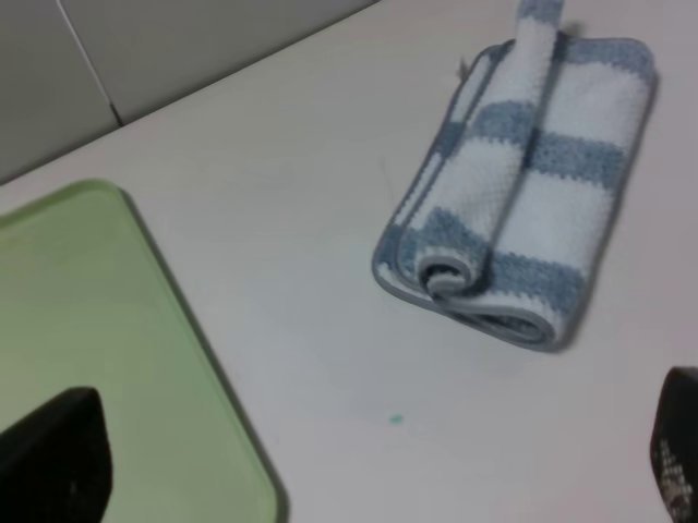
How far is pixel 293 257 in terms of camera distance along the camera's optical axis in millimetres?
553

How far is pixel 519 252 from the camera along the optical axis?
0.509 meters

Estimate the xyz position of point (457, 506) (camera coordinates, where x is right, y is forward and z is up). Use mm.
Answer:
(68, 440, -159)

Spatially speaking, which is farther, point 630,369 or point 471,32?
point 471,32

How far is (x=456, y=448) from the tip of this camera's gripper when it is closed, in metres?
0.357

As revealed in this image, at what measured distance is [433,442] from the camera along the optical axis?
18.23 inches

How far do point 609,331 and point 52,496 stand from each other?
47.5cm

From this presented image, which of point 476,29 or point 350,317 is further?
point 476,29

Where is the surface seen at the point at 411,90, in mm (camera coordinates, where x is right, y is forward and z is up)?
(56, 652, 172)

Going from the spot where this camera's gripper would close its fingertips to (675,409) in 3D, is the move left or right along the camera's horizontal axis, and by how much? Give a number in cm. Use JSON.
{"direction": "right", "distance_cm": 4.5}

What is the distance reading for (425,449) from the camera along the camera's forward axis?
461 mm

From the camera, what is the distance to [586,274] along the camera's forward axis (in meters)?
0.503

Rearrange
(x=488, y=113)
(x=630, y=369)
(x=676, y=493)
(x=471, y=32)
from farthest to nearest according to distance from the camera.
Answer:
(x=471, y=32) > (x=488, y=113) > (x=630, y=369) > (x=676, y=493)

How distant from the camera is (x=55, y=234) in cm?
57.5

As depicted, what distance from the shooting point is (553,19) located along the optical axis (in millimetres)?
589

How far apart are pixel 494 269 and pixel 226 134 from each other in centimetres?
29.4

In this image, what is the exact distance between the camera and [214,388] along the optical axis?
0.489 metres

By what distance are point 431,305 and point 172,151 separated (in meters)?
0.290

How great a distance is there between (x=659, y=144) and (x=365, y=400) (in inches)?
13.98

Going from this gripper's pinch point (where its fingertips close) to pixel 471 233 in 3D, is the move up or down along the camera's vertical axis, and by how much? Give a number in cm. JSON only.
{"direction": "up", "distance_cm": 5.4}

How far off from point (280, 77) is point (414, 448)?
398 mm

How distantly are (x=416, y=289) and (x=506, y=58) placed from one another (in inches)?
9.09

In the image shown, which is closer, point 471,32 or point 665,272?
point 665,272

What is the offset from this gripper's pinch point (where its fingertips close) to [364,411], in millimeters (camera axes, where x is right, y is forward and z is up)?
(4, 354, -75)

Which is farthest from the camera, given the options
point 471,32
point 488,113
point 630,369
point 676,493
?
point 471,32

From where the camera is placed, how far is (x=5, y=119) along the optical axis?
571 mm

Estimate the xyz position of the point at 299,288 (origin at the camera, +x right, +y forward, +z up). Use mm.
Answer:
(-45, 537, -18)
